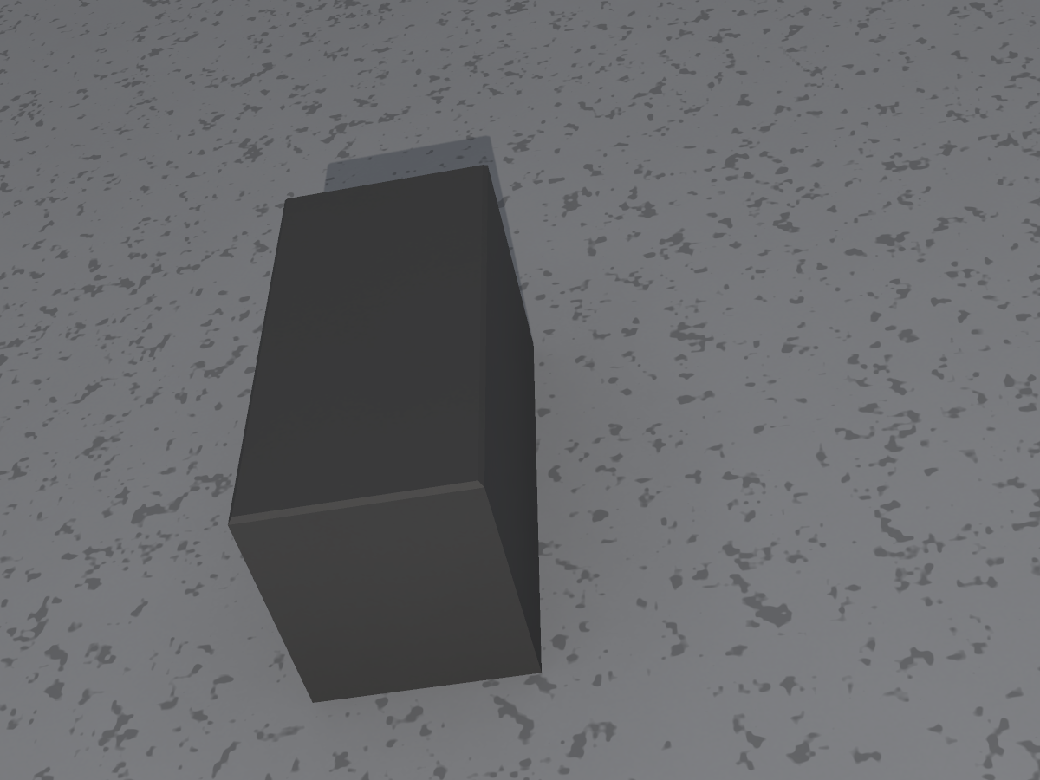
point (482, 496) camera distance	9 in
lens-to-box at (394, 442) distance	9 in
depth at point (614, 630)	10 in
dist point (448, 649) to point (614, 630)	1 in
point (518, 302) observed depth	12 in
